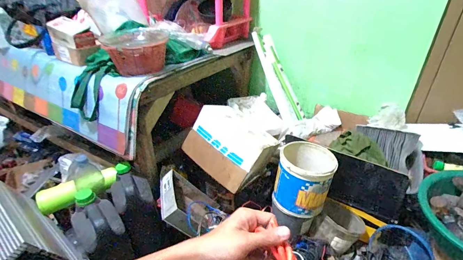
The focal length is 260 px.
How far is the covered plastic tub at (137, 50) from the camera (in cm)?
82.3
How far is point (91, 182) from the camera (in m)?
0.87
